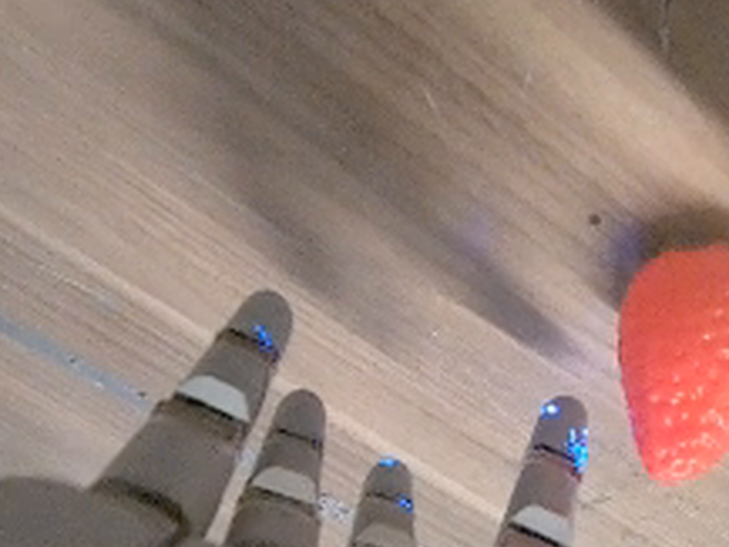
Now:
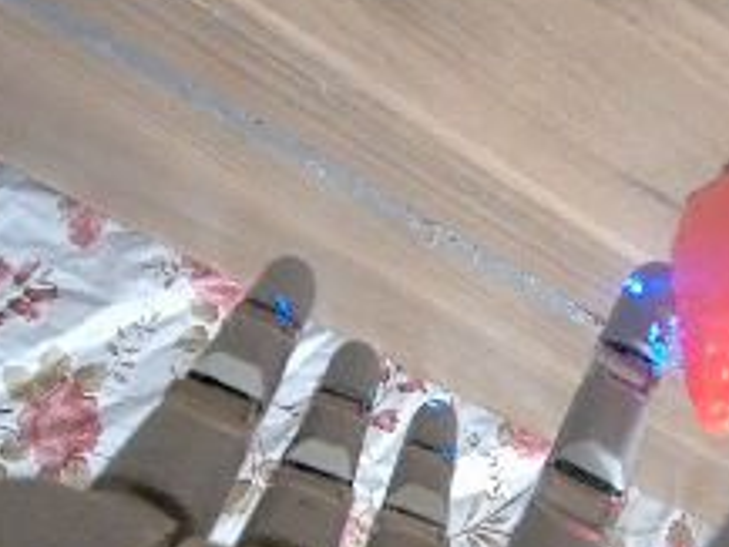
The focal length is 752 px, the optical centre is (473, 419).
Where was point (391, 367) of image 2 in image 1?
out of view
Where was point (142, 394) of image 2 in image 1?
out of view
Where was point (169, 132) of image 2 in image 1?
[47, 396]
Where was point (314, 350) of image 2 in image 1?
out of view
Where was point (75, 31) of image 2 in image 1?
out of view
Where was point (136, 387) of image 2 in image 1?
out of view
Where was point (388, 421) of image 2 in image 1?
out of view
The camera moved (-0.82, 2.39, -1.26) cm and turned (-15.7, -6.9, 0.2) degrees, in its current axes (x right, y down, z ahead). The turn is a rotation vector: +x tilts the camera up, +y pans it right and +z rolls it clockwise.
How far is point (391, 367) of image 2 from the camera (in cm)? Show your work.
Match in image 1: out of view, so can't triangulate
Depth by eye ≈ 63.2 cm
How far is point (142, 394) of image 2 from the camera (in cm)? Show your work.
Match in image 1: out of view, so can't triangulate
Depth by eye ≈ 56.2 cm
